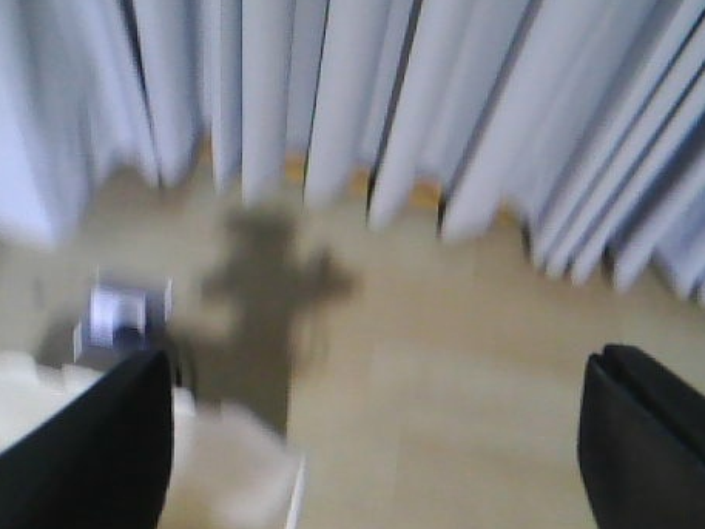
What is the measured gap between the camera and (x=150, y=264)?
121.2 centimetres

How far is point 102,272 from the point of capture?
1196 millimetres

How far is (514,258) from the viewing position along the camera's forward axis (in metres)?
1.294

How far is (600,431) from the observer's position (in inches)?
4.42

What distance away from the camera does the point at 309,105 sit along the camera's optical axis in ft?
3.613

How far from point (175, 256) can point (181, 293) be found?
6.7 cm

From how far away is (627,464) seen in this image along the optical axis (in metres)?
0.103

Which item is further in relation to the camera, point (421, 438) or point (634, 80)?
point (421, 438)

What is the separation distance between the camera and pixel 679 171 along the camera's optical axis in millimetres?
1010

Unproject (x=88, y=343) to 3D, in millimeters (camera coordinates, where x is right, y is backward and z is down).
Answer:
(-378, -1134, 112)

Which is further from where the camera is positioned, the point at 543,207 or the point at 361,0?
the point at 543,207

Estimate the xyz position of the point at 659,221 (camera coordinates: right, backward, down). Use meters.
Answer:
(0.437, -1.070, -0.061)

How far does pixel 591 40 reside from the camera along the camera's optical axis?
2.887 feet

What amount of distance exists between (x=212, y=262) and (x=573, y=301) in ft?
1.950

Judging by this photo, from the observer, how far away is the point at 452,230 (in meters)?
1.242

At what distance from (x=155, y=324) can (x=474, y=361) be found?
485 millimetres

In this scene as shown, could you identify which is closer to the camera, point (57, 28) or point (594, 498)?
point (594, 498)

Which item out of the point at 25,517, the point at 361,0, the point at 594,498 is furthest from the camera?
the point at 361,0

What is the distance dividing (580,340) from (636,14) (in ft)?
1.842

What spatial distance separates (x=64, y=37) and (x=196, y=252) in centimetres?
40.0

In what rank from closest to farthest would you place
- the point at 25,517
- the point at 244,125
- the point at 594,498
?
the point at 25,517
the point at 594,498
the point at 244,125

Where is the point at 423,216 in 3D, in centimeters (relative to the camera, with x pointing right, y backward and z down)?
(12.4, -131.5, -8.3)

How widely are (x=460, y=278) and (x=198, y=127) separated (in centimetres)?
48.6
